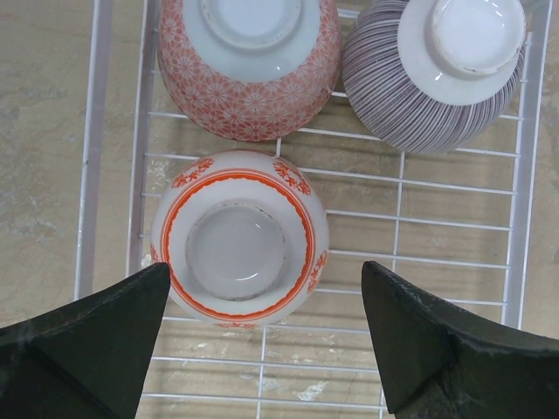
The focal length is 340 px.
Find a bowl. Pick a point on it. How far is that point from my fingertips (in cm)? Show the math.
Where the fingertips would meet: pixel (265, 269), depth ≈ 14.8 cm
Bowl: pixel (239, 227), depth ≈ 16.1 cm
Ahead = object depth − fingertip depth = 16.1 − 14.8 = 1.3 cm
Right of the fingertips ≈ -1.3 cm
Down from the fingertips ≈ -1.8 cm
Total distance = √(ahead² + right² + down²) = √(1.3² + (-1.3)² + (-1.8)²) = 2.6 cm
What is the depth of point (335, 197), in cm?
27.1
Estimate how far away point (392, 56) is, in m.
0.18
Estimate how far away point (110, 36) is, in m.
0.25
